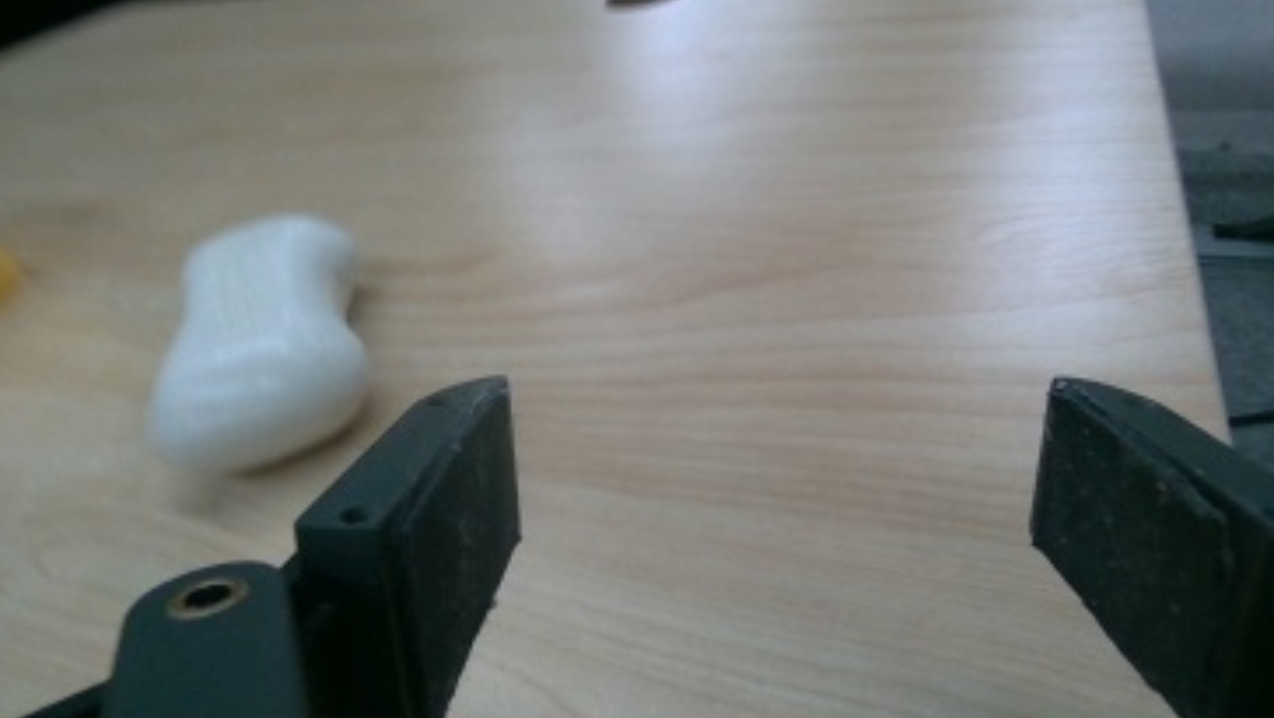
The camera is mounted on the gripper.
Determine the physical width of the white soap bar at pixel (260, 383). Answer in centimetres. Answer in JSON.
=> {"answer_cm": 4.6}
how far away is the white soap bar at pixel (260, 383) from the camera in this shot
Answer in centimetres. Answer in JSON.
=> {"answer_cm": 17.0}
